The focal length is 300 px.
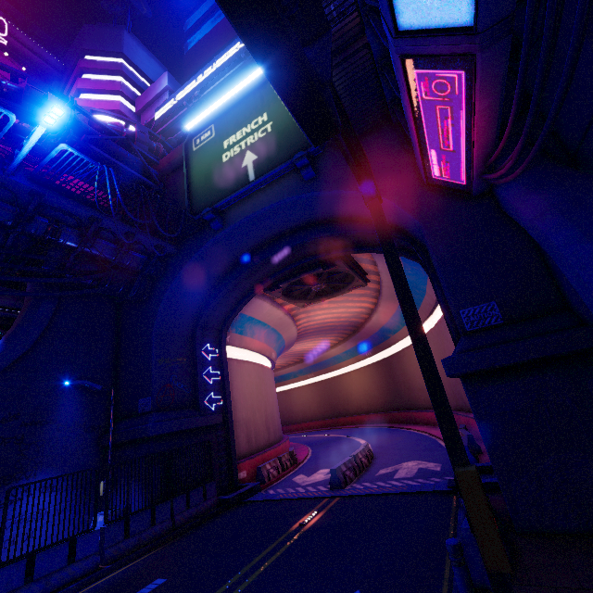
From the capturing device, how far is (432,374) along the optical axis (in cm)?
375

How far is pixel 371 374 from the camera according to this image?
40.8 meters

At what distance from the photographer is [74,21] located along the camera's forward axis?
4816 centimetres

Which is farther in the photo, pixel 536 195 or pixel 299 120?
pixel 536 195

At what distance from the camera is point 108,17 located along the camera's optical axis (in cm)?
3919

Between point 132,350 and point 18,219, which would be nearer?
point 18,219

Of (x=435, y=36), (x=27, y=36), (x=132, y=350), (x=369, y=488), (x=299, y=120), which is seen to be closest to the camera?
(x=299, y=120)

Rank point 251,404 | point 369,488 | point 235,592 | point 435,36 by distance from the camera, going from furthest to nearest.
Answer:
point 251,404 > point 369,488 > point 235,592 > point 435,36

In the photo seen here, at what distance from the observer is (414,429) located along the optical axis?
27062mm

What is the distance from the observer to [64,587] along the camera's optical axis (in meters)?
8.22

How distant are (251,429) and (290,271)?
11304 millimetres

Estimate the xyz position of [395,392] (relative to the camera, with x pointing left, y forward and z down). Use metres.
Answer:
(-11.86, 35.62, 11.52)

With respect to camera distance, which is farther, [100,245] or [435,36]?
[100,245]

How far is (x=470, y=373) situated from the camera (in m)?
7.51

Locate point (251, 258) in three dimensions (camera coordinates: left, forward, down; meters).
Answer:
(2.48, 16.36, -2.12)

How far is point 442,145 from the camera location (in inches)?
302

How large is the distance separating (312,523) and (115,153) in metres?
18.8

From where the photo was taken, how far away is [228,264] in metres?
16.5

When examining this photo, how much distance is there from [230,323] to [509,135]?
16601mm

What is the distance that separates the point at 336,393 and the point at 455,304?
4286 cm

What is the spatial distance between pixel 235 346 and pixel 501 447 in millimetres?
16652

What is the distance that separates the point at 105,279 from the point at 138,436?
7.22 meters

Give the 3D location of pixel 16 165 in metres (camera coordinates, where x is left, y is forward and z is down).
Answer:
(9.06, 9.59, -4.24)
